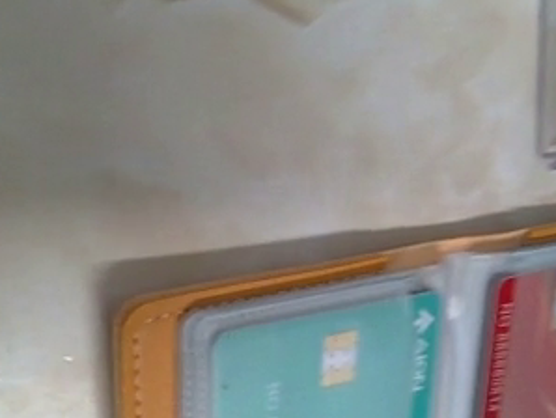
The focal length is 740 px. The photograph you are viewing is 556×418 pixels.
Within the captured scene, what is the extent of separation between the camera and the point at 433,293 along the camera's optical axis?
0.500 ft

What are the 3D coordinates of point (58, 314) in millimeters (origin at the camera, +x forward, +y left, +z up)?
(120, 37, -18)

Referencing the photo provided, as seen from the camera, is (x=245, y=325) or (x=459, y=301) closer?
(x=245, y=325)

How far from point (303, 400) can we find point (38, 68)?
75mm

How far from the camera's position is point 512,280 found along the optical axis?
16.4 cm

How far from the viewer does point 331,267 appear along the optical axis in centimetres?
14.4

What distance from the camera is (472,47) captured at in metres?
0.160

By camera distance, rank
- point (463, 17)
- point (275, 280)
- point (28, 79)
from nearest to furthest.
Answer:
point (28, 79), point (275, 280), point (463, 17)

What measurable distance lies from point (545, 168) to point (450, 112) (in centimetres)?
3.7

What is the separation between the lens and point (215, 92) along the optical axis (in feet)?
0.423

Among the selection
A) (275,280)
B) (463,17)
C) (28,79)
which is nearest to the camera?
(28,79)

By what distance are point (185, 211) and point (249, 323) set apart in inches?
0.89

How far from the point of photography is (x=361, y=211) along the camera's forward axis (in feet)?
0.497

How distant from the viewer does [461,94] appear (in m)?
0.160

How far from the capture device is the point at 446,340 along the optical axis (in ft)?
0.517

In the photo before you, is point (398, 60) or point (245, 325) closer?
point (245, 325)

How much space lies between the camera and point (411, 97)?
15.3 centimetres

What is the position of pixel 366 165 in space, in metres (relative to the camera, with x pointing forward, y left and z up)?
(0.150, -0.018, 0.009)

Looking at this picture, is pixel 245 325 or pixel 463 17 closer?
pixel 245 325

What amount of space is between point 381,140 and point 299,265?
0.100 feet

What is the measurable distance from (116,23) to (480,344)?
0.104 metres

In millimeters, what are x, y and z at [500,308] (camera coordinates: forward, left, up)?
(164, -50, -22)
